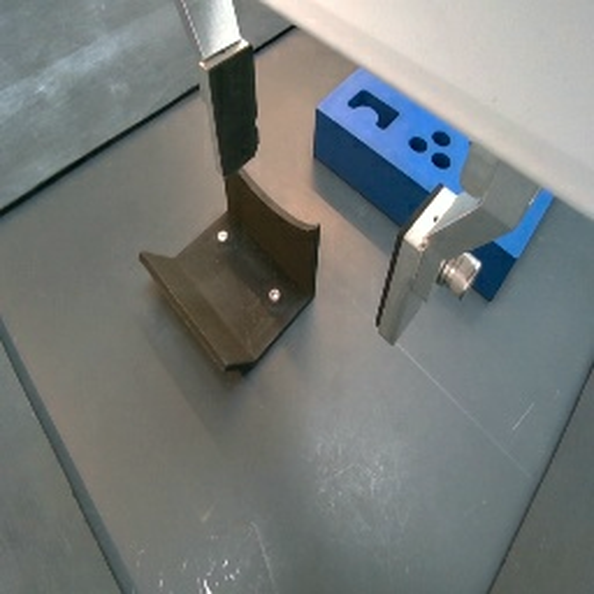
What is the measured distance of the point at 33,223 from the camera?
38.3 centimetres

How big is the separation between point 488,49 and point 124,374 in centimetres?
31.6

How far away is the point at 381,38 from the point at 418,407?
10.29 inches

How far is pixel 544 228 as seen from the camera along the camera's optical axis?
382mm

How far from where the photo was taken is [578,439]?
0.271 meters

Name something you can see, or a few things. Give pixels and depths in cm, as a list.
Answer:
- dark fixture [233, 284]: 34.2 cm

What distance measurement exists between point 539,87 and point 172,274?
307 mm

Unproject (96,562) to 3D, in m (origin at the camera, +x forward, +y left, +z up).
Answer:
(0.237, 0.129, -0.132)

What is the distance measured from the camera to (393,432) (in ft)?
0.951

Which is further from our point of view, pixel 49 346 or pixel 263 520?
pixel 49 346

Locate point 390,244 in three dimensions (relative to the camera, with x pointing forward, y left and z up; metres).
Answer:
(0.372, -0.104, 0.040)

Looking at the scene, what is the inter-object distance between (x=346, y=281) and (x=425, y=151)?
0.416 feet

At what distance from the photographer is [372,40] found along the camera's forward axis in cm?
8.0

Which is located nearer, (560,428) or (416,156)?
(560,428)

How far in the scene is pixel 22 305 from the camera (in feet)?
1.115

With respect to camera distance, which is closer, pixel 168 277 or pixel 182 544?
pixel 182 544

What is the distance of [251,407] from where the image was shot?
29.9cm

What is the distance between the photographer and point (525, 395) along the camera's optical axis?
0.303 metres
